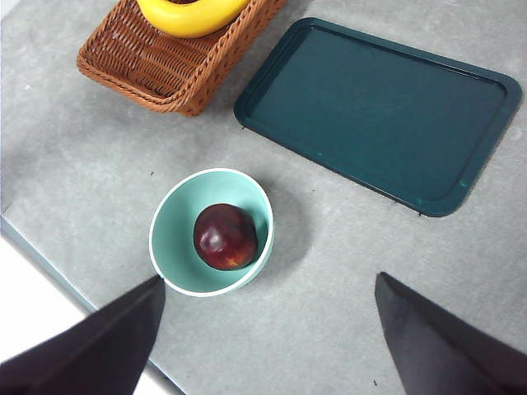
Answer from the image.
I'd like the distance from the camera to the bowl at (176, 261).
0.36 m
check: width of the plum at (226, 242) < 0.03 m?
No
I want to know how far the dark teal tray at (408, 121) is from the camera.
0.38 m
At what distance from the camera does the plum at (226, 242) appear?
0.33 m
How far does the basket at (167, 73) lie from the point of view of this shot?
0.49 m
